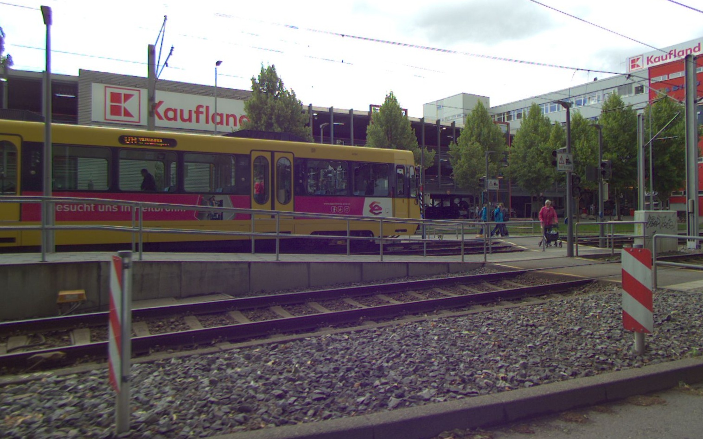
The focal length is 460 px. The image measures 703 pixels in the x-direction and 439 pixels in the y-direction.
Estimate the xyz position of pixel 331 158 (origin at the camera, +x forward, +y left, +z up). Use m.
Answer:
(15.12, 0.69, 1.95)

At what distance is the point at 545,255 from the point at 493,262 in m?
2.52

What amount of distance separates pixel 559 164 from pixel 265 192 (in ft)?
27.8

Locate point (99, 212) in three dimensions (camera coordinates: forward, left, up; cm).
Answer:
(1162, 658, 19)

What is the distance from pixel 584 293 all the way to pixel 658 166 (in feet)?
156

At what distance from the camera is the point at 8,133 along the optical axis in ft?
34.8

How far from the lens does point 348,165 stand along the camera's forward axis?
15.4 m

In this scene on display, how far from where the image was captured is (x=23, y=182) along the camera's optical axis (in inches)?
423

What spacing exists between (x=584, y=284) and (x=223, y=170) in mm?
11530

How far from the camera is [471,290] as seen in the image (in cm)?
856

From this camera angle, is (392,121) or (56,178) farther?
(392,121)

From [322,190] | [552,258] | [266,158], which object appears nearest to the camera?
[552,258]

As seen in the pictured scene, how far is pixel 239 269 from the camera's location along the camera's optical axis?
8008mm

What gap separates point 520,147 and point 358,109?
17.3m

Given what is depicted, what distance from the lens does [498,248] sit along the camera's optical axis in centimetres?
1555

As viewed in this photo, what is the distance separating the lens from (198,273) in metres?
7.59

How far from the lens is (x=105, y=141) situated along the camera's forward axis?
1170cm

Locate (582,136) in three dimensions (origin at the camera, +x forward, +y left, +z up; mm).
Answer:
(43305, -21475, 7428)

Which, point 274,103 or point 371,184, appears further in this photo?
point 274,103

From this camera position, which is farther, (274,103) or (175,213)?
(274,103)

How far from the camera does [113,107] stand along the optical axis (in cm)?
3463

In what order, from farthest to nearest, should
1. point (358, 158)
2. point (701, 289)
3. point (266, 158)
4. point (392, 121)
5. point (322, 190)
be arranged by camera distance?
point (392, 121) → point (322, 190) → point (358, 158) → point (266, 158) → point (701, 289)

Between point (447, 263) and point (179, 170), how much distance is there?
25.2ft
